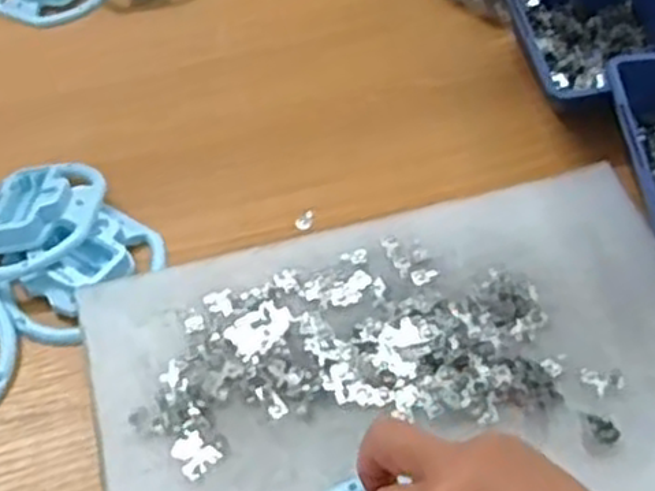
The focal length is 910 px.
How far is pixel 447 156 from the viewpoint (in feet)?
2.00

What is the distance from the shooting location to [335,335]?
0.51 metres

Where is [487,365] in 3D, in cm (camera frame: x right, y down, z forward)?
(8.4, 6.2, 49.7)

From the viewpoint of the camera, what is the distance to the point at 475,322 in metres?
0.52

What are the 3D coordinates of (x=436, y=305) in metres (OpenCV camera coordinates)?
(0.060, 0.032, 0.521)

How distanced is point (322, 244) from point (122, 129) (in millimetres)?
188

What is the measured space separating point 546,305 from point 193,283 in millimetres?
202

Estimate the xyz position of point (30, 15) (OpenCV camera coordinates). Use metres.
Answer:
(-0.247, -0.191, 0.722)

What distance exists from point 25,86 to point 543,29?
0.39 m

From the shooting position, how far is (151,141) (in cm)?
63.0

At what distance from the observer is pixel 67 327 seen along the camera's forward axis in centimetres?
53.3

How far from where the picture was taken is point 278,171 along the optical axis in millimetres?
605

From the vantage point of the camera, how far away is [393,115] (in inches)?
24.92

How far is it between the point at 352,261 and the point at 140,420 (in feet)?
0.50

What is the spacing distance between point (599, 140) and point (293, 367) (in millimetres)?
254

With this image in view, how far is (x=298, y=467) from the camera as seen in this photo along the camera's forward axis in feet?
1.54

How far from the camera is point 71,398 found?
50.5 centimetres
